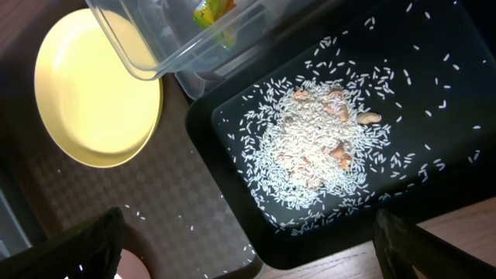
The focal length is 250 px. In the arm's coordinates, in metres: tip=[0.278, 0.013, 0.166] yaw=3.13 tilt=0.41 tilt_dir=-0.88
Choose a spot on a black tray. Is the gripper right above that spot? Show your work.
Black tray: at (459, 186)
Where the gripper would land: (291, 153)
Error right in the picture ≈ 0.145 m
Error up in the picture ≈ -0.020 m
Picture right, in the arm's axes = (cos(yaw), sin(yaw)) = (cos(3.13), sin(3.13)) = (-1.000, 0.012)
Picture up, in the arm's axes = (-sin(yaw), cos(yaw)) = (-0.012, -1.000)
Move = error right × picture right + error up × picture up = 0.145 × (-1.000, 0.012) + (-0.020) × (-0.012, -1.000) = (-0.145, 0.022) m
Goal = tip + move = (0.278, 0.013) + (-0.145, 0.022) = (0.133, 0.035) m
Distance to move = √((-0.145)² + 0.022²) = 0.147 m
Lined up (within 0.02 m)? 0.147 ≥ 0.02, so no
